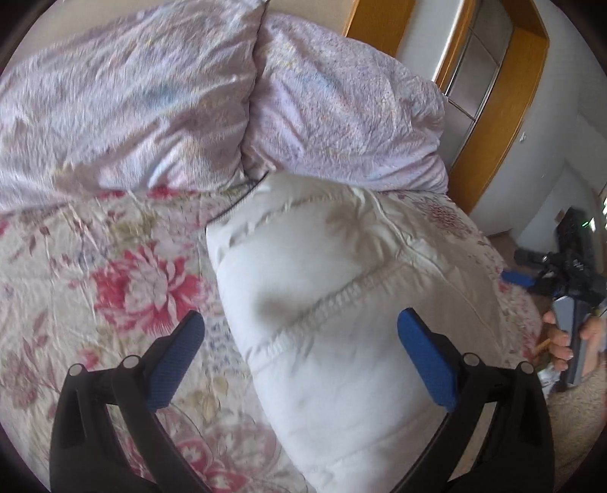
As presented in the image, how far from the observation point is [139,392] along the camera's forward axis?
0.048m

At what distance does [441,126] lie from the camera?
0.541 metres

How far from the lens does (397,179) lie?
47.7 cm

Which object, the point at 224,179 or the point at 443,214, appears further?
the point at 443,214

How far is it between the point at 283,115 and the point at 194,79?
0.548 feet

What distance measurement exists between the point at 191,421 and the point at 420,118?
2.235 ft

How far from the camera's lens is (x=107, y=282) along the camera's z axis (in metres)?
0.187

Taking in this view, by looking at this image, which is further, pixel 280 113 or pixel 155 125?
pixel 280 113

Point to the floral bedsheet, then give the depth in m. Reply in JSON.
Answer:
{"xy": [114, 288], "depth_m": 0.185}

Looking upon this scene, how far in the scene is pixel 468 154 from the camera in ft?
4.035

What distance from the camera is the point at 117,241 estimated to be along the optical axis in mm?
223

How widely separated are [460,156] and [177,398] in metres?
1.866

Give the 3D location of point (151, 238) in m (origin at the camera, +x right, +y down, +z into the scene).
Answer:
(-0.187, -0.011, 0.243)

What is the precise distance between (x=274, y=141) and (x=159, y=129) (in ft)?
0.625

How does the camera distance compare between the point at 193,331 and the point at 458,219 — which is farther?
the point at 458,219

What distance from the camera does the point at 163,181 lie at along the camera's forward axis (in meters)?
0.301

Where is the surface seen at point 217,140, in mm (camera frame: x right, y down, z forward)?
(-127, -160, 304)

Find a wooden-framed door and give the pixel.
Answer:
(505, 114)

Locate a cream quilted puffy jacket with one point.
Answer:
[323, 284]

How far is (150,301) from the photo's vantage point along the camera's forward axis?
19.3cm
